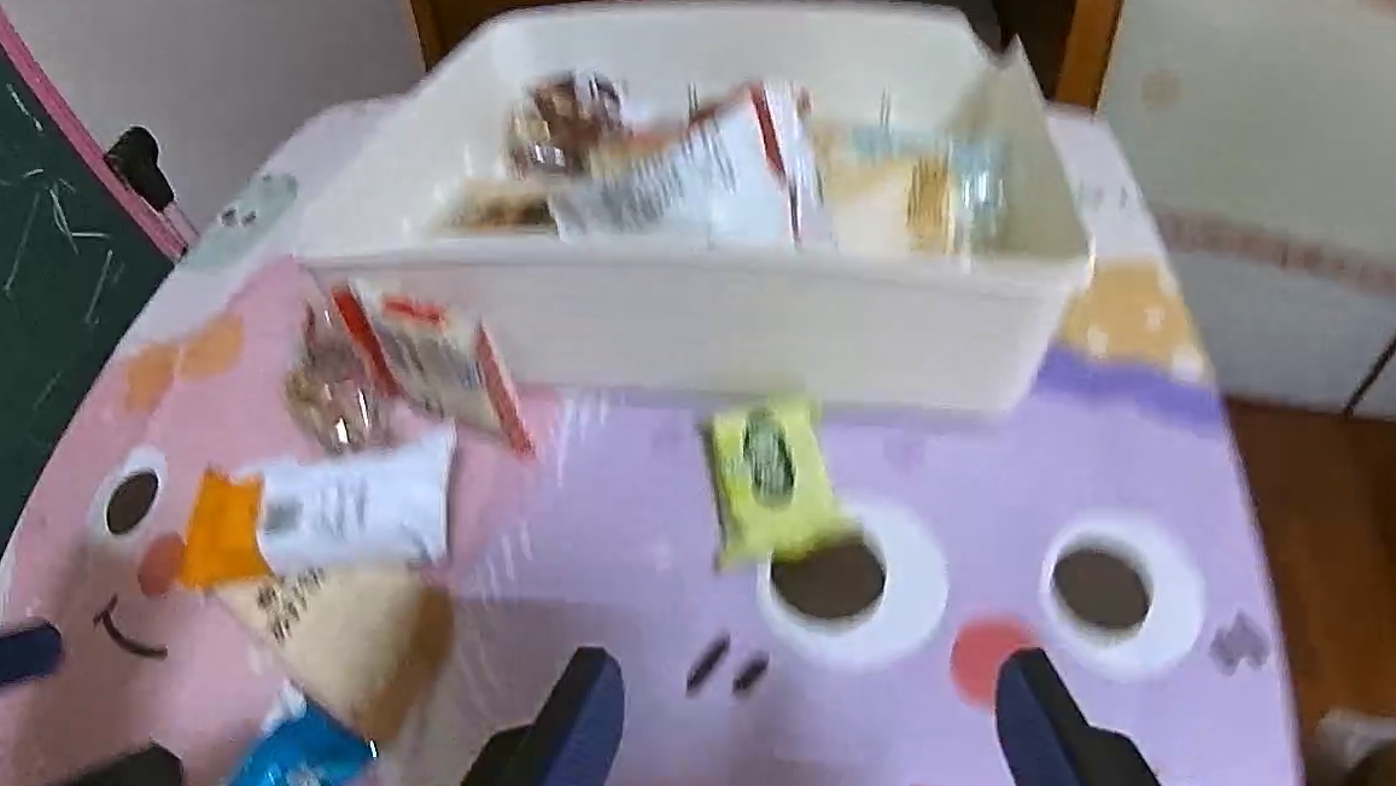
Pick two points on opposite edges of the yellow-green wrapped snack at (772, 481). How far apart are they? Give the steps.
Physical size: about 4.1 cm
Opposite edges: (714, 495), (826, 470)
Size in the image = sqrt((826 - 714)^2 + (495 - 470)^2) = 115 px
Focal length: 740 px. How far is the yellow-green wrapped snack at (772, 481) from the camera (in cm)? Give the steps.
Depth = focal length * physical size / size in the image = 740 * 4.1 / 115 = 26.4 cm
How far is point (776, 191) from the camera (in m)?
0.262
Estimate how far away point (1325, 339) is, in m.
1.076
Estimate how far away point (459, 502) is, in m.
0.271
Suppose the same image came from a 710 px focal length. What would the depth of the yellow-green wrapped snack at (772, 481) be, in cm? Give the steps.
Depth = focal length * physical size / size in the image = 710 * 4.1 / 115 = 25.3 cm
